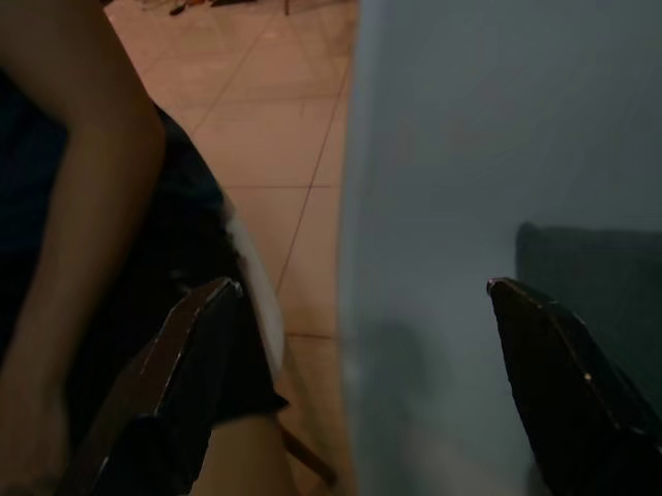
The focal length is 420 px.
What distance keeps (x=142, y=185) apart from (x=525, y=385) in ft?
1.28

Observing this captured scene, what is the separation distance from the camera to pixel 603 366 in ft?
0.23

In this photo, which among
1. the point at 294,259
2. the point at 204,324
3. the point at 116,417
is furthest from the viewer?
the point at 294,259

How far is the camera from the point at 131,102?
0.38 metres

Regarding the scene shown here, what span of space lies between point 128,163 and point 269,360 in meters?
0.25

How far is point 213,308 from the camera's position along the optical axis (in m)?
0.09

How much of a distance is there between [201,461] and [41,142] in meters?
0.39

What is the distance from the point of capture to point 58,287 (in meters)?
0.36

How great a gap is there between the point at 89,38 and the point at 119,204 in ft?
0.45

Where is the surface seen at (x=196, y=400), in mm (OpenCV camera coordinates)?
(-26, 29, 79)

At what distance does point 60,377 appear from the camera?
14.11 inches

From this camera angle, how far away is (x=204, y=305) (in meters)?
0.09

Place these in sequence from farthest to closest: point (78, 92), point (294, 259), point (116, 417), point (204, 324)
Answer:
point (294, 259) > point (78, 92) > point (204, 324) > point (116, 417)

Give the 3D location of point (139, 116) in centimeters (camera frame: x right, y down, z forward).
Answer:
(-17.8, -11.9, 38.6)

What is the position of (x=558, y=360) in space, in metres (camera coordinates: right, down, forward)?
(0.041, 0.021, 0.076)

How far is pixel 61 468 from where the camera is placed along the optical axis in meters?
0.37

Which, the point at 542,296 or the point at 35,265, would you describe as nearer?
the point at 542,296

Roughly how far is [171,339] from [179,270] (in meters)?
0.34

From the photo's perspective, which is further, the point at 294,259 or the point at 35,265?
the point at 294,259

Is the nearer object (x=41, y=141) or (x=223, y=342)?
(x=223, y=342)

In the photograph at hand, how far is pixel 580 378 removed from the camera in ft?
0.23

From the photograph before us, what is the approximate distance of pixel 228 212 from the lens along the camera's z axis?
0.56 m
